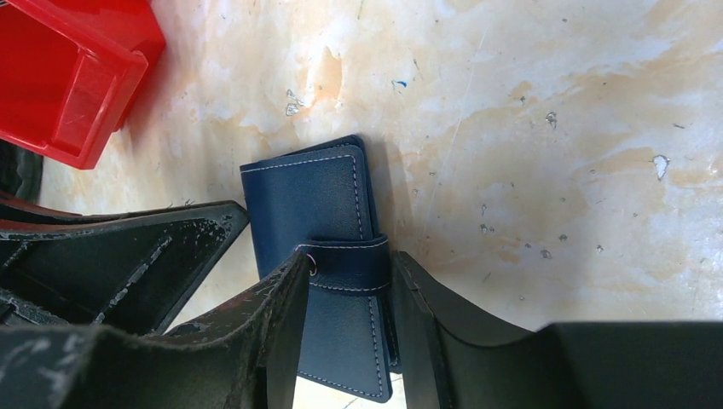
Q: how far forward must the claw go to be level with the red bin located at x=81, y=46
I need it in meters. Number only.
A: 0.098
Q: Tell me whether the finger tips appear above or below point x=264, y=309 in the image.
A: Above.
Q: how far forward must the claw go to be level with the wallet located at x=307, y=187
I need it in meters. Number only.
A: 0.029
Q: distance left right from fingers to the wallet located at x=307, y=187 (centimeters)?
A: left by 1.9
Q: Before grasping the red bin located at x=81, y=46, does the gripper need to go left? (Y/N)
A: Y.
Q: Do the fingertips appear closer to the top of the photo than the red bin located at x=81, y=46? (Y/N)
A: N.
